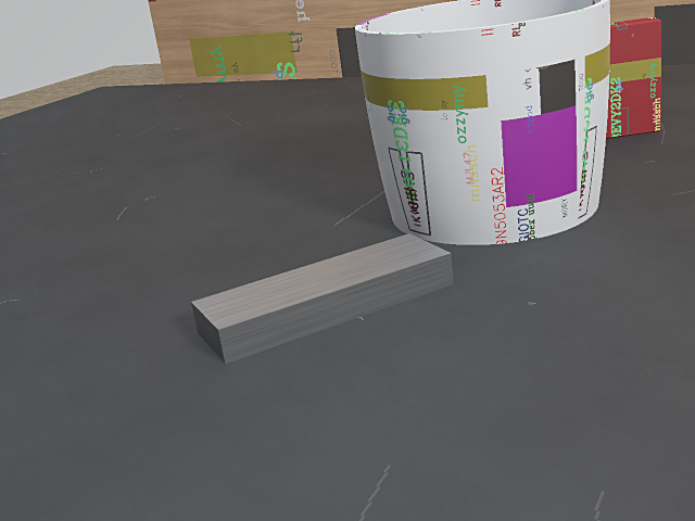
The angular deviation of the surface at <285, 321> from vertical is 0°.
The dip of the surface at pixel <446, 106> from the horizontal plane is 87°.
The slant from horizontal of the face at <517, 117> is 87°.
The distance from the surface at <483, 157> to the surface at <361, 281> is 0.071 metres.
